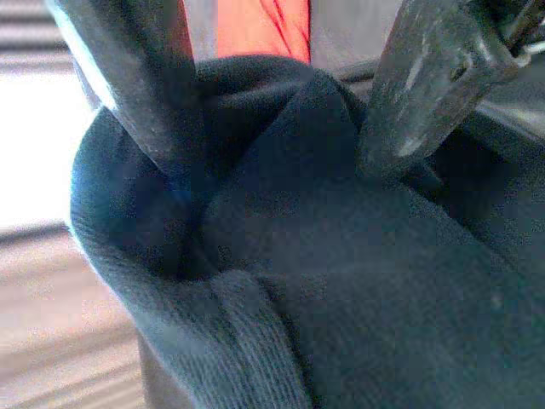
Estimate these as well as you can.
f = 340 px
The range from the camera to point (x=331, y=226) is 0.091 metres.
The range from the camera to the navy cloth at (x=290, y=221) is 0.095 metres.
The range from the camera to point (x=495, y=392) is 0.067 metres.
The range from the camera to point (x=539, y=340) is 0.068 metres.
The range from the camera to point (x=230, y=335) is 0.064 metres.
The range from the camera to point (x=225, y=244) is 0.097 metres.
